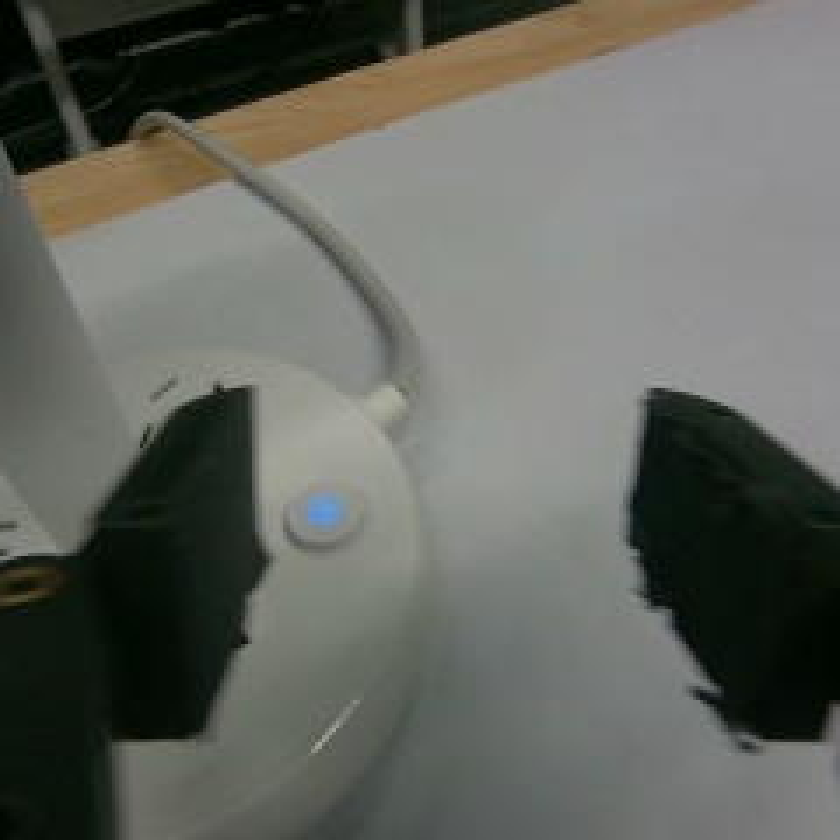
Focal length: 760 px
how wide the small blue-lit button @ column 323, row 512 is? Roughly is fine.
About 15 millimetres

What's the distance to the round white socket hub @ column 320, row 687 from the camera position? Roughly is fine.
About 128 millimetres

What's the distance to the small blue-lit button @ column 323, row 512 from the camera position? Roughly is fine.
About 150 millimetres

